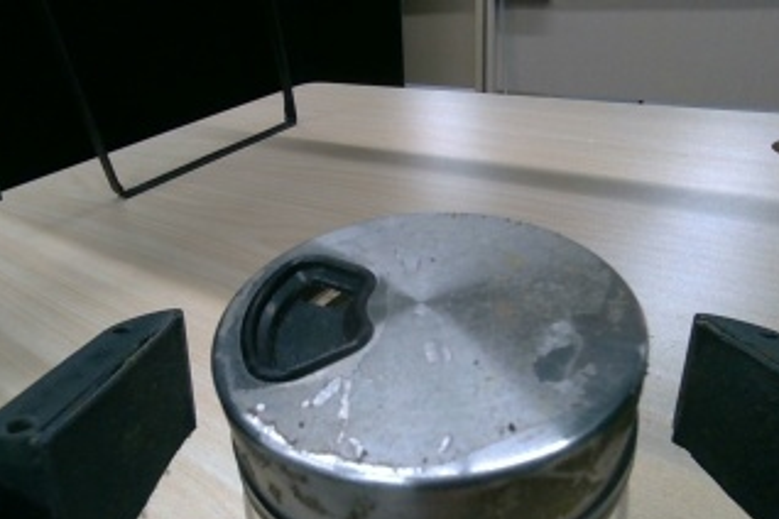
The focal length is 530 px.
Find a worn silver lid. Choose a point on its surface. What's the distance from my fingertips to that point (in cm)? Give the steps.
Where the fingertips would meet: at (423, 325), depth: about 11.2 cm
Worn silver lid: at (432, 334), depth: about 6.4 cm
Forward = object depth - fingertip depth = 6.4 - 11.2 = -4.8 cm
Right of the fingertips: about -0.3 cm
Down from the fingertips: about -0.2 cm
Straight-line distance = sqrt(forward^2 + right^2 + down^2) = sqrt((-4.8)^2 + (-0.3)^2 + (-0.2)^2) = 4.8 cm
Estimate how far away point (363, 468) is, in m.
0.050
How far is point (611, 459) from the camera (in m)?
0.056
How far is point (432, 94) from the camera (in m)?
0.588
